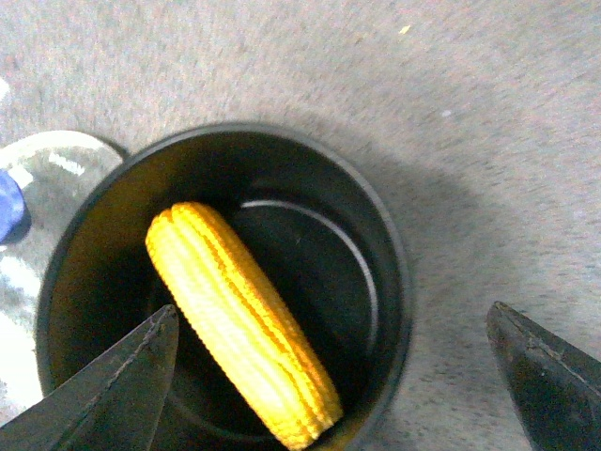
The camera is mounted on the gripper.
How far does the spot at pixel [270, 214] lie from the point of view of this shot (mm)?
Depth: 252 mm.
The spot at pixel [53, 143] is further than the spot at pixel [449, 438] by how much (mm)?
That's about 102 mm.
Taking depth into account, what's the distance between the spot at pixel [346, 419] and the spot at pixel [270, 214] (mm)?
About 131 mm apart.
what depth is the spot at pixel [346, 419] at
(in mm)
About 183 mm.
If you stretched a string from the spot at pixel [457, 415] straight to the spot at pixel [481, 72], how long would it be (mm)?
Around 230 mm, point to point.
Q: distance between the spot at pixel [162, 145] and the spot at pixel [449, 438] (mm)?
~219 mm
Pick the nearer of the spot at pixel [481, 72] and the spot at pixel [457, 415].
The spot at pixel [457, 415], it seems.
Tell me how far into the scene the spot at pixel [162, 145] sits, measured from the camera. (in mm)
190 mm, roughly.
